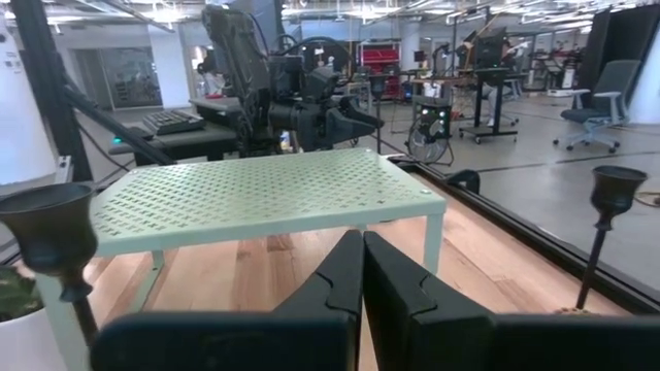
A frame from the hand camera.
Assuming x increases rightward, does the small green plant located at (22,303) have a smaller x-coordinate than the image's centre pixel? Yes
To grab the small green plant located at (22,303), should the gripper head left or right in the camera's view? Left
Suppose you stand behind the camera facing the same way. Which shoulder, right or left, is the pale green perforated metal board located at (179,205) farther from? Right
